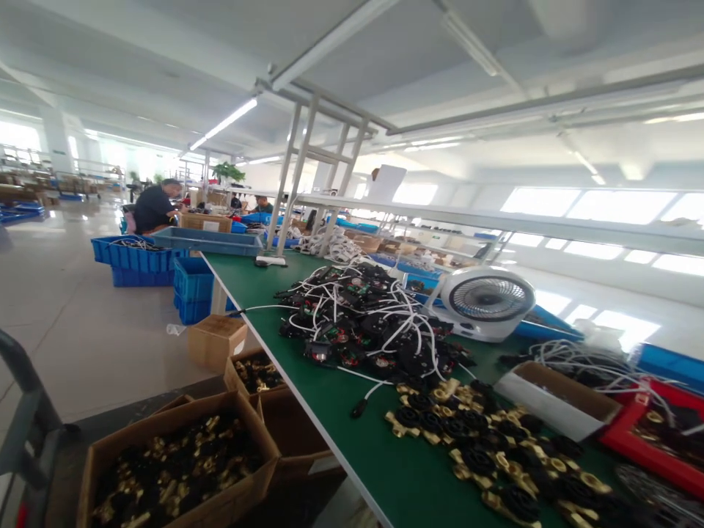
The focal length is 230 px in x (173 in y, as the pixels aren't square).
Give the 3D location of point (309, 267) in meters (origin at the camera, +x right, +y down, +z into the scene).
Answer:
(-0.286, 0.034, 1.462)

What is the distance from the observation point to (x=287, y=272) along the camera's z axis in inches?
54.99

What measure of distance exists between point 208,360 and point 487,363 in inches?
43.31

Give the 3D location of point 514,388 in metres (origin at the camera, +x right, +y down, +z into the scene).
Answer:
(0.304, 0.329, 0.538)

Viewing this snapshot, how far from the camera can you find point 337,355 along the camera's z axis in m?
0.509

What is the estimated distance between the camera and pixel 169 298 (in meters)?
1.609

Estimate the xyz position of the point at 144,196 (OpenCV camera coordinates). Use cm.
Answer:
(-198.0, -87.6, 183.9)

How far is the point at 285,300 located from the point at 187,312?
1.162 m

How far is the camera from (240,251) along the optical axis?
116.3cm

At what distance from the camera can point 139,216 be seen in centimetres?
189.3

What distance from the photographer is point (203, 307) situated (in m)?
1.366

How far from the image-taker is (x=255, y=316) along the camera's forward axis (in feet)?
1.947

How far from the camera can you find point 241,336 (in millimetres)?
1033

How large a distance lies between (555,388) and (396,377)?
13.88 inches

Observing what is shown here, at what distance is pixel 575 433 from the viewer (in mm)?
488
